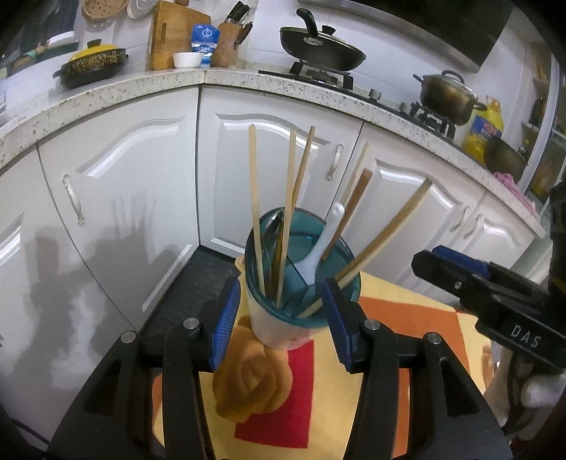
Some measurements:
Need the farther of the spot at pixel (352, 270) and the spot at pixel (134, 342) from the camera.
spot at pixel (352, 270)

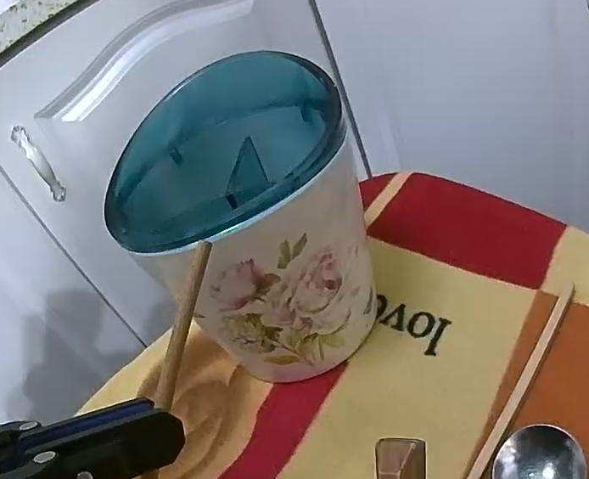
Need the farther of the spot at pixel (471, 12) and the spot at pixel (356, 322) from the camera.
spot at pixel (471, 12)

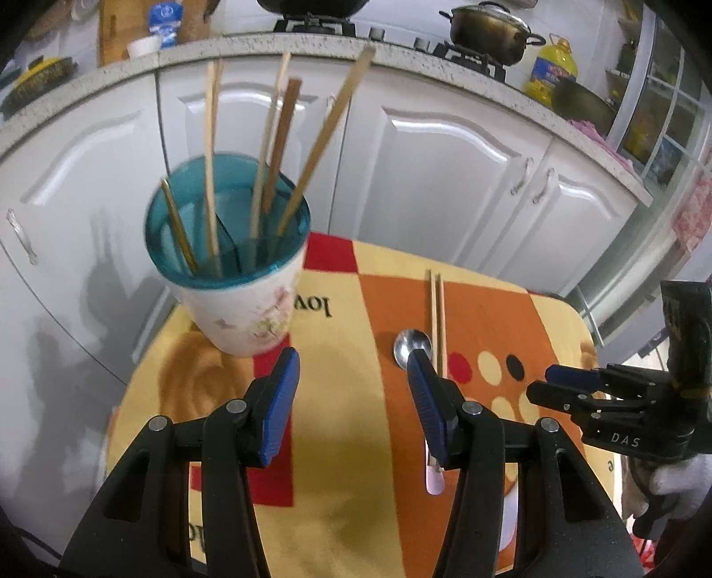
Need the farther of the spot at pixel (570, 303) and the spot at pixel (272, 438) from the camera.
spot at pixel (570, 303)

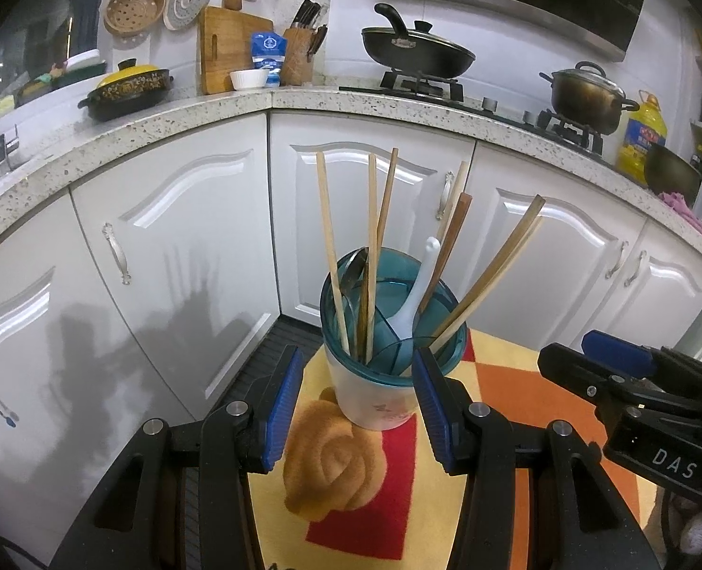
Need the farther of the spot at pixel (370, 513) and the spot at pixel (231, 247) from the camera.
spot at pixel (231, 247)

